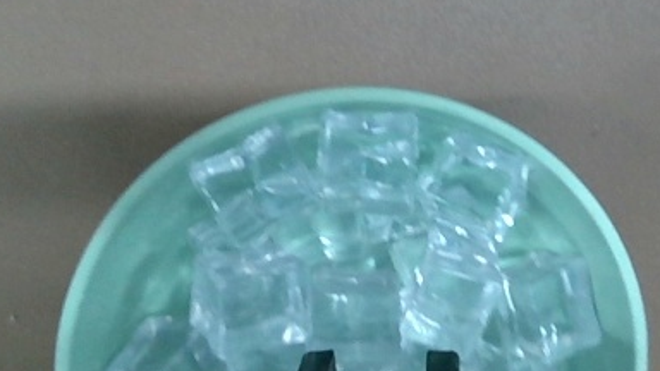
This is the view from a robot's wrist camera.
Query: To back away from the pale green bowl at (x=131, y=277), should the gripper move toward the left or right side of the image?
Result: right
Query: Sliding the camera sideways to centre the pale green bowl at (x=131, y=277), which way should it move, right or left?
Result: left
